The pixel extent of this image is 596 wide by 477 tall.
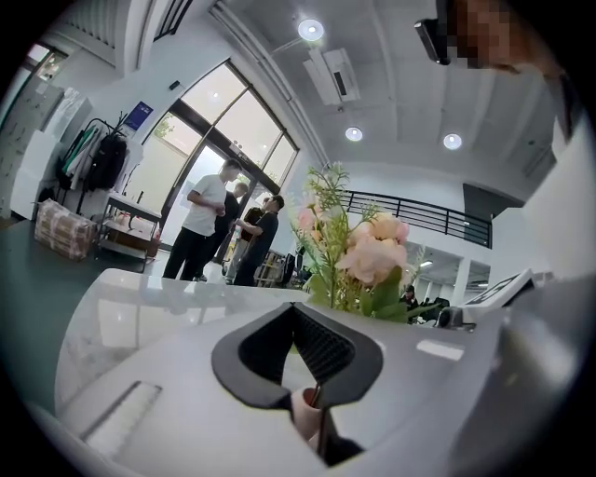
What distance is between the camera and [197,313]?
0.31 metres

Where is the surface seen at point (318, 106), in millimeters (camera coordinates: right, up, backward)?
(731, 4097, -3450)

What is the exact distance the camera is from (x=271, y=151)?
3.58 metres

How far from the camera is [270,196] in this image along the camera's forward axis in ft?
12.84

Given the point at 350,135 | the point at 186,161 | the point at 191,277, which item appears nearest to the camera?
the point at 191,277

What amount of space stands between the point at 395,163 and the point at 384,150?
0.69 metres

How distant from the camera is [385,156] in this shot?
3925 mm

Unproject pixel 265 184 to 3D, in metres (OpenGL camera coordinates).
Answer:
(-0.811, 1.411, -3.648)

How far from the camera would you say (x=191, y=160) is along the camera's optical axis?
2.16 metres

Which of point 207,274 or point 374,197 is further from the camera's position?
point 374,197

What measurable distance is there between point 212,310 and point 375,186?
488.5 centimetres

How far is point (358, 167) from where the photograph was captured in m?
4.41

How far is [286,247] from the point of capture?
4.50m

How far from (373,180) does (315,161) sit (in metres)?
2.21

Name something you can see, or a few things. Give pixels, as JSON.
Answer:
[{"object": "vase", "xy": [304, 412]}]

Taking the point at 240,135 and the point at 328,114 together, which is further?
the point at 328,114

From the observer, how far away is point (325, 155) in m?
4.50

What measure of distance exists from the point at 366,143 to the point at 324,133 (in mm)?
1580
